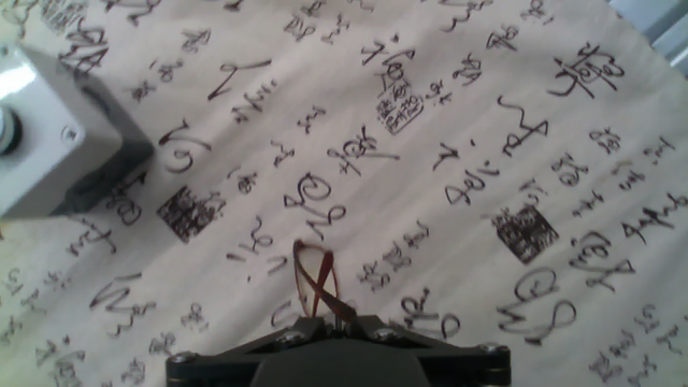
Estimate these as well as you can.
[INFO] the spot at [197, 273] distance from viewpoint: 341 mm
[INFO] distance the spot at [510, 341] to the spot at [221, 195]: 220 mm
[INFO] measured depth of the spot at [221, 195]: 340 mm
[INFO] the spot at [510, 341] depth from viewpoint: 326 mm
